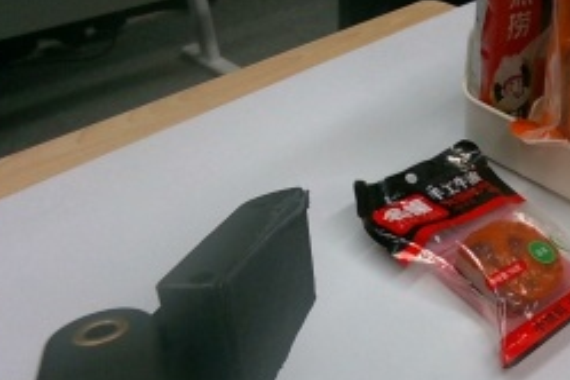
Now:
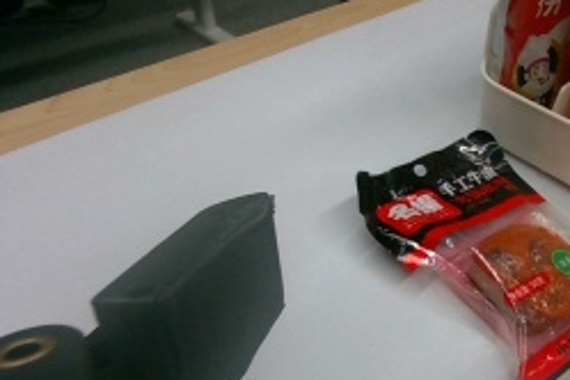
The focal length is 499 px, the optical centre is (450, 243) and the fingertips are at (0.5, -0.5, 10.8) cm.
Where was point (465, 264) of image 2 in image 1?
[453, 257]
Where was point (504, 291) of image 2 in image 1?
[486, 278]
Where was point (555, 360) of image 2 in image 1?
[531, 335]
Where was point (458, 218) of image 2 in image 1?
[446, 218]
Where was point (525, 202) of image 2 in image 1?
[506, 202]
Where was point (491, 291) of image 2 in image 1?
[475, 279]
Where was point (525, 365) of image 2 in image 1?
[505, 340]
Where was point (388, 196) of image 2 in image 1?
[383, 201]
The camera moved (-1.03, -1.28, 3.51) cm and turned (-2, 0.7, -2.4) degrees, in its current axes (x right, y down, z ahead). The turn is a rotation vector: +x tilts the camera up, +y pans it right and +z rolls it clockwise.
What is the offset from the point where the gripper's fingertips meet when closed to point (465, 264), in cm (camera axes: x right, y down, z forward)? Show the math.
Match in image 1: (453, 257)
Lens distortion: small
Corrected for the turn = (453, 257) rotated by (2, -0.7, 2.4) degrees = (447, 240)
Parallax in y = 240 − 264 = -24 px
Pixels from centre = 240 − 243 = -3 px
Depth = (focal length × move down − pixels from centre × move ahead) / parallax = (499 × (-1.28) − (-3) × 3.51) / (-24) = (-638.72 − (-10.53)) / (-24) = -628.19 / (-24) = 26.2 cm
Right of the camera = (x − centre x) × depth / focal length = (465 − 450) × 26.2 / 499 = 0.8 cm
Down from the camera = (y − centre y) × depth / focal length = (264 − 243) × 26.2 / 499 = 1.1 cm
From the fingertips = (right, down, depth) − fingertips = (0.8, 1.1, 26.2) − (0.5, -0.5, 10.8) = (0.3, 1.6, 15.4) cm
Between the fingers? no
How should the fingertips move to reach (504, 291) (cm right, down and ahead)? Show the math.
Match in image 1: (486, 278)
Lens distortion: small
Corrected for the turn = (486, 278) rotated by (2, -0.7, 2.4) degrees = (479, 262)
Parallax in y = 262 − 291 = -29 px
Pixels from centre = 262 − 243 = 19 px
Depth = (focal length × move down − pixels from centre × move ahead) / parallax = (499 × (-1.28) − 19 × 3.51) / (-29) = (-638.72 − 66.69) / (-29) = -705.41 / (-29) = 24.3 cm
Right of the camera = (x − centre x) × depth / focal length = (504 − 450) × 24.3 / 499 = 2.6 cm
Down from the camera = (y − centre y) × depth / focal length = (291 − 243) × 24.3 / 499 = 2.3 cm
From the fingertips = (right, down, depth) − fingertips = (2.6, 2.3, 24.3) − (0.5, -0.5, 10.8) = (2.1, 2.8, 13.5) cm
Between the fingers? no
